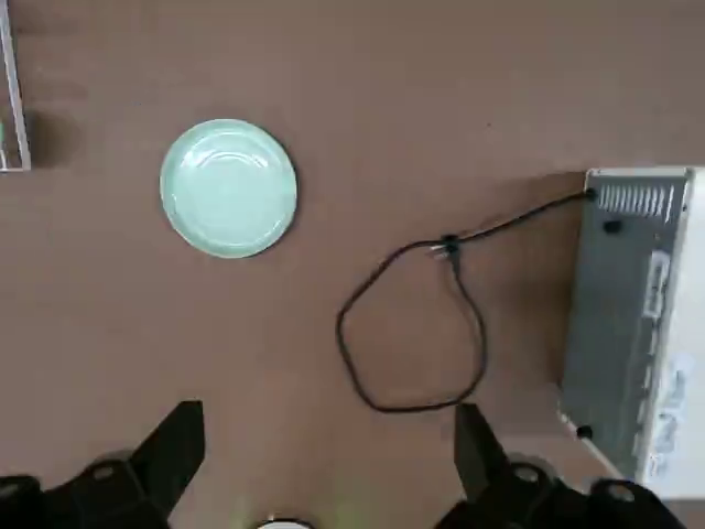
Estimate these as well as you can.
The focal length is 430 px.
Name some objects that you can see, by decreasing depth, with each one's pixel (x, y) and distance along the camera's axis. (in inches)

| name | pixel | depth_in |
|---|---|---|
| black power cord | [452, 245] | 23.9 |
| light green plate | [228, 187] | 23.2 |

